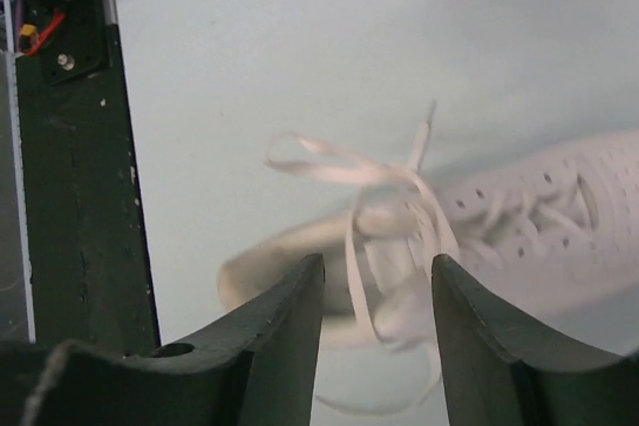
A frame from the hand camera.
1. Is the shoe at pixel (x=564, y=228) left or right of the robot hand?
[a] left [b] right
[b] right
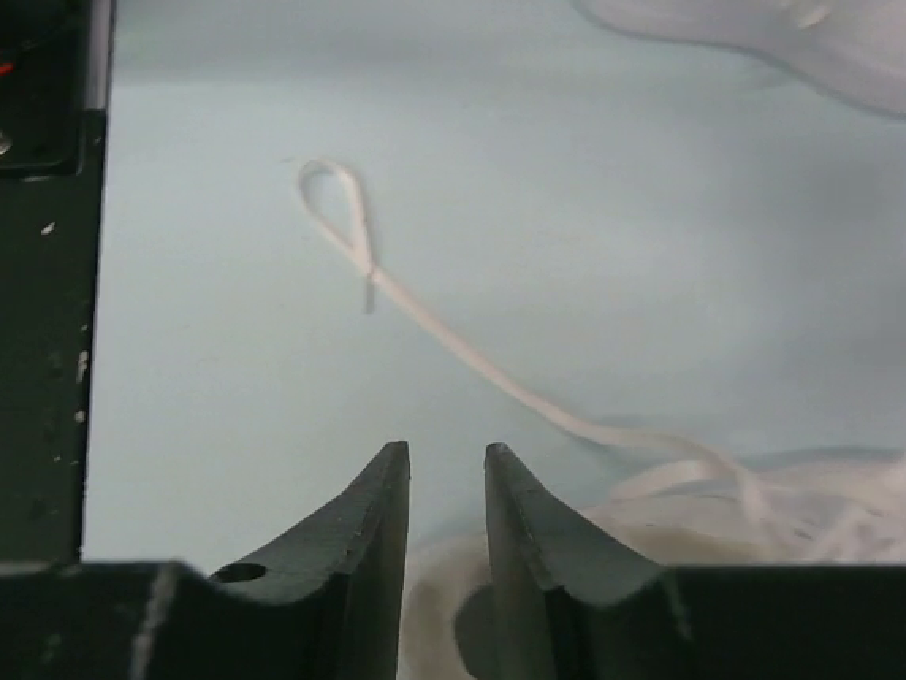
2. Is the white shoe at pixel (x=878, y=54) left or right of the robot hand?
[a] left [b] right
[b] right
